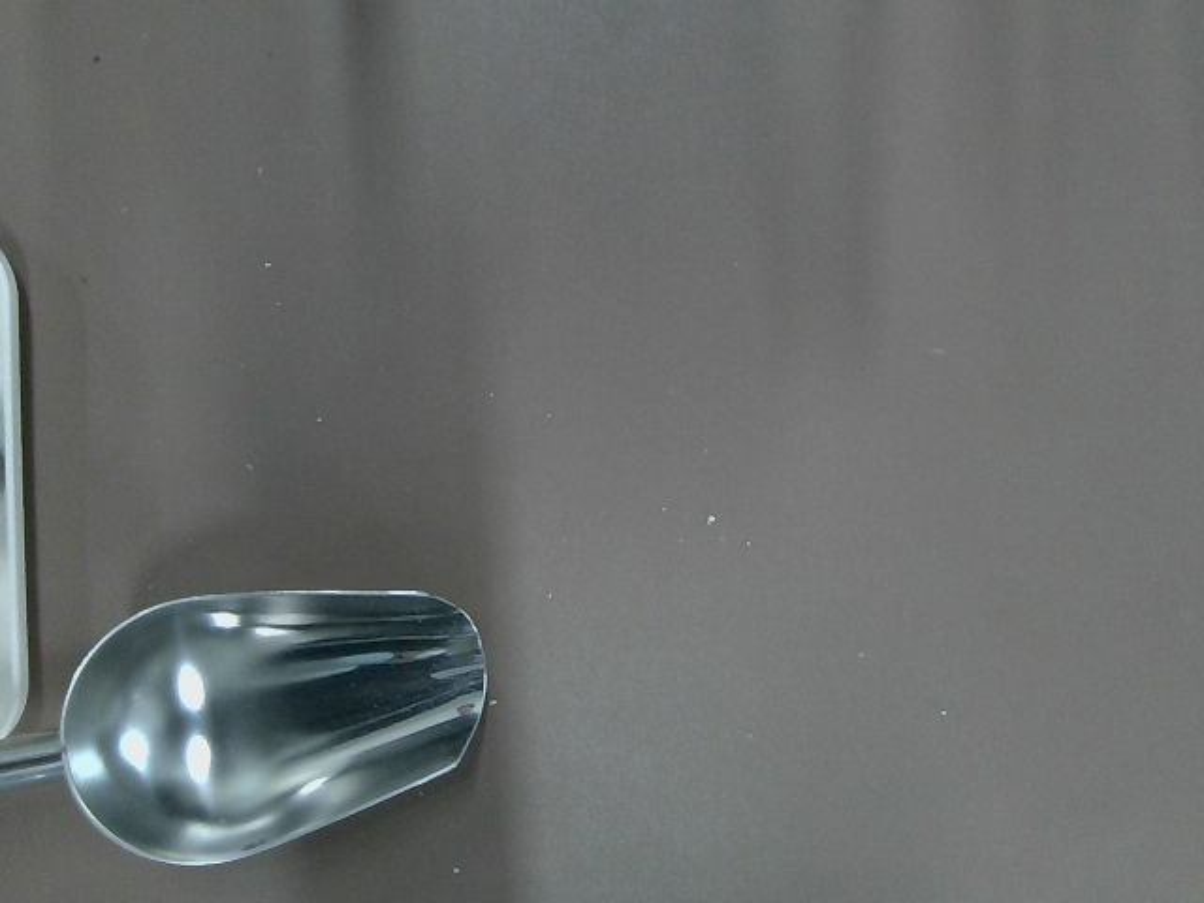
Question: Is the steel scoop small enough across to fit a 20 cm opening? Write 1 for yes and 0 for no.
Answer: 1

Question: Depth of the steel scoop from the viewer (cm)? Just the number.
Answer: 33.7

